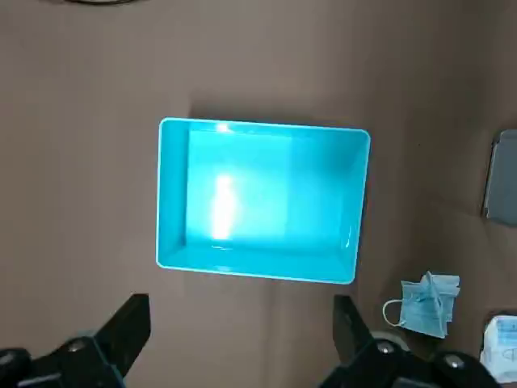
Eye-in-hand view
The blue box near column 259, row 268 lies ahead of the gripper tips, along the gripper axis, by 14 in.
